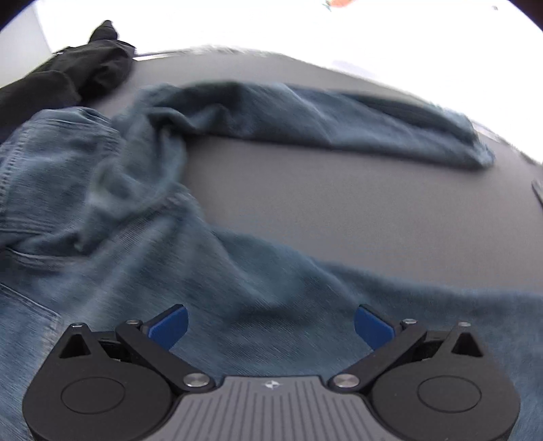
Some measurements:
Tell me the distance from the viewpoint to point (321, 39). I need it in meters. ~0.349 meters.
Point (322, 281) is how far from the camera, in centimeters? ~17.1 centimeters.
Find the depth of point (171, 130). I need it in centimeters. ~21.7 centimeters.
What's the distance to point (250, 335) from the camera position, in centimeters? ~15.8 centimeters.
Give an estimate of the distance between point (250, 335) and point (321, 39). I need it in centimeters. ~49.6 centimeters.
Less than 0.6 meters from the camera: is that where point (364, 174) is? Yes.
